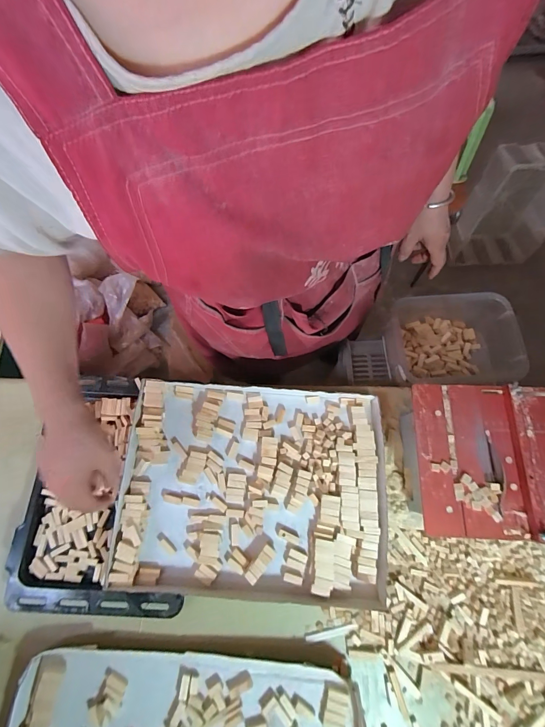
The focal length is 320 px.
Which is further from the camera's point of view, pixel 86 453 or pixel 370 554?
pixel 370 554

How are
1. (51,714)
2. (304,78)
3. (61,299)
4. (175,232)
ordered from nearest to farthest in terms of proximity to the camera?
(304,78) → (175,232) → (61,299) → (51,714)

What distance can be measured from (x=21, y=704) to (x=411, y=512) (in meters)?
0.608

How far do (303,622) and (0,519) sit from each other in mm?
502

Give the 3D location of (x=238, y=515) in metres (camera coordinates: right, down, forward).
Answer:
(-0.052, 0.234, 0.498)

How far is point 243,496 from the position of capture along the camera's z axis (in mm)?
508

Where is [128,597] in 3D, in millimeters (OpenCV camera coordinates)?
(-210, 340, 471)

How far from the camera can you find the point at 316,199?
0.768 ft

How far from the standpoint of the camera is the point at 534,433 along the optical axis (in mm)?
438

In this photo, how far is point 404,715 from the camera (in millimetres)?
444

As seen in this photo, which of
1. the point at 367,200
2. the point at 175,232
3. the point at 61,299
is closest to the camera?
the point at 175,232

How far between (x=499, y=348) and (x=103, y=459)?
0.752 metres

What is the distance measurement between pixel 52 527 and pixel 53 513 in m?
0.019

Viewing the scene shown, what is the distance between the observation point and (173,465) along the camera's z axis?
519 millimetres

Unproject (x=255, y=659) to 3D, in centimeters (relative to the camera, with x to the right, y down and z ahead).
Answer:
(-2.5, 42.4, 46.4)

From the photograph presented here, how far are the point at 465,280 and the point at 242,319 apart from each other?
137.4 cm

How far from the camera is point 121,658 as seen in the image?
1.526ft

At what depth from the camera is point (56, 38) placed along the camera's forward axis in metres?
0.141

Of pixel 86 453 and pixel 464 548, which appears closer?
pixel 86 453

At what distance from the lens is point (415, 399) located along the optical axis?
463mm

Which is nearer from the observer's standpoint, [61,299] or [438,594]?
[61,299]

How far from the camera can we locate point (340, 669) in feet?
1.511

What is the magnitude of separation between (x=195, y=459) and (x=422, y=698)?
45.8cm
